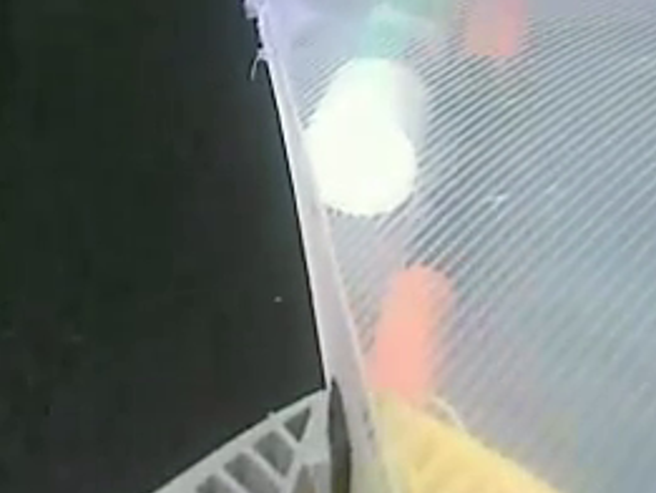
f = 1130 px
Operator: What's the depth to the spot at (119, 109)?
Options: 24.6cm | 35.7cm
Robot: 24.6cm
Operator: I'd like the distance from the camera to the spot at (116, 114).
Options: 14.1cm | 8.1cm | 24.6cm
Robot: 24.6cm
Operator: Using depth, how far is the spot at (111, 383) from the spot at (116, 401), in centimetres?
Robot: 0.4cm
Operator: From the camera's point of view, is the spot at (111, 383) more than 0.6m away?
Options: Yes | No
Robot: No
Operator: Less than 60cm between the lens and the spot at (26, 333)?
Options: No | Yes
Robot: Yes
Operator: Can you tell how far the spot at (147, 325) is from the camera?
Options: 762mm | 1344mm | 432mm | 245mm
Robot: 245mm
